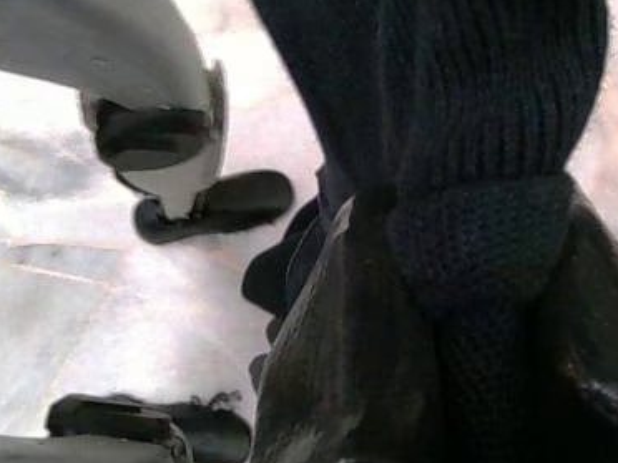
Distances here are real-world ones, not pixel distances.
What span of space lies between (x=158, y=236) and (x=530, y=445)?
76.9 cm

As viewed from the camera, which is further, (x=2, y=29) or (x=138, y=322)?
(x=138, y=322)

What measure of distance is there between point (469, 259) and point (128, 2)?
1.091 ft

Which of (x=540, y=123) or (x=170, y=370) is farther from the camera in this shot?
(x=170, y=370)

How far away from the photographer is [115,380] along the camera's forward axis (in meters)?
0.784

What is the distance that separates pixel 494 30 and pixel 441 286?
2.4 cm

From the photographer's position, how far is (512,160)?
6.1 cm

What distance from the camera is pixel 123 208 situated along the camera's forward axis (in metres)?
0.841

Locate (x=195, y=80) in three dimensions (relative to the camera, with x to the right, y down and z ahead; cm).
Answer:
(-7.2, -9.7, 44.1)

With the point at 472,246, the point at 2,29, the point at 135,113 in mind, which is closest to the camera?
the point at 472,246

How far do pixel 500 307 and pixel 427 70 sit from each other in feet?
0.076

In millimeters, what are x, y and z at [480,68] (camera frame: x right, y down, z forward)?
(16, -15, 60)

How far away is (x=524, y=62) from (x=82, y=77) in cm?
34.6

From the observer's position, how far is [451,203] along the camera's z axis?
0.201 ft

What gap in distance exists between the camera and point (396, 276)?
0.064 metres

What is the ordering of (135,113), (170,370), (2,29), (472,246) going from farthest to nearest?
(170,370), (135,113), (2,29), (472,246)

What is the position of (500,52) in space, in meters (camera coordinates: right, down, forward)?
(0.018, -0.016, 0.060)

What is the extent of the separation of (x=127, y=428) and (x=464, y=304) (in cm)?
42.0

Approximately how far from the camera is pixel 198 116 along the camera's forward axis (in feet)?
1.491

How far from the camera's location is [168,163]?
0.486m

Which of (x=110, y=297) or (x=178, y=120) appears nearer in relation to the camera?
(x=178, y=120)

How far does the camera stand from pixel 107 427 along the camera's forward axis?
0.434m

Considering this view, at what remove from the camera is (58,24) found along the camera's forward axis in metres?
0.318
